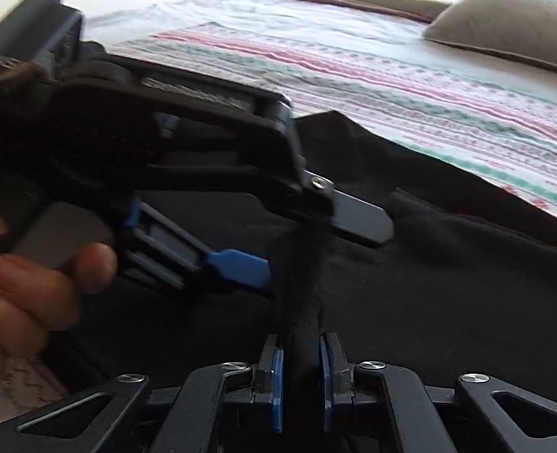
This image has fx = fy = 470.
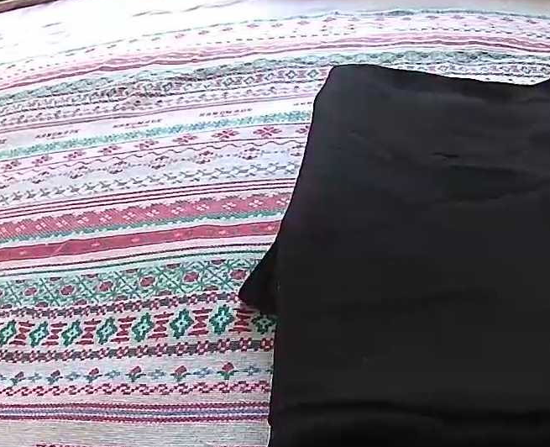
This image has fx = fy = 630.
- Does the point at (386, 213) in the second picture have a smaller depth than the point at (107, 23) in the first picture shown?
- yes
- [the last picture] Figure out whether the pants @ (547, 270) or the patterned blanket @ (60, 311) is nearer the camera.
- the pants
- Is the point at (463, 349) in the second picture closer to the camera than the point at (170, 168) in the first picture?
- no
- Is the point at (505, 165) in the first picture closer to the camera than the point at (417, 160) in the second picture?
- no
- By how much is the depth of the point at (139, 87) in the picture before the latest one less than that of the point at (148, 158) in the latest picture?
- 27.6 centimetres
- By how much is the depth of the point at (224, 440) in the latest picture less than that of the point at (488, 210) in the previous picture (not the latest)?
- 9.6 centimetres
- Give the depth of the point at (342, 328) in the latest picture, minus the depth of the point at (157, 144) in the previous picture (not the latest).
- 5.8 centimetres
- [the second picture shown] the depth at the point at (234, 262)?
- 28.8 centimetres
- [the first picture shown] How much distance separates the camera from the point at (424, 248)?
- 26.6 centimetres
